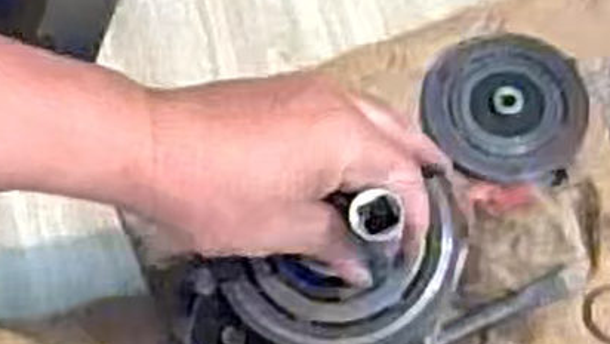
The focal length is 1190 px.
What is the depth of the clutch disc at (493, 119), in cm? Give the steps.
Edges: (418, 108), (589, 108)
Physical size ~ 11.3 cm
Apparent size = 589 - 418 = 171 px
Depth = focal length * physical size / apparent size = 1190 * 11.3 / 171 = 78.6 cm
